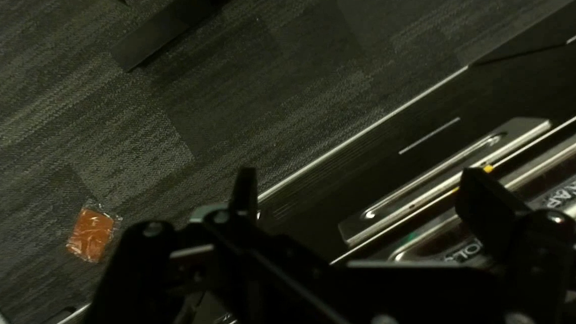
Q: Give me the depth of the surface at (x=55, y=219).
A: Approximately 104.9 cm
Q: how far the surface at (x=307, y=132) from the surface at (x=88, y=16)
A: Approximately 63.5 cm
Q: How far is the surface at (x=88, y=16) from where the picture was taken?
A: Approximately 94.8 cm
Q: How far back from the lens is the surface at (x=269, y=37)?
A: Approximately 94.0 cm
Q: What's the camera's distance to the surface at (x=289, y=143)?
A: Approximately 98.7 cm
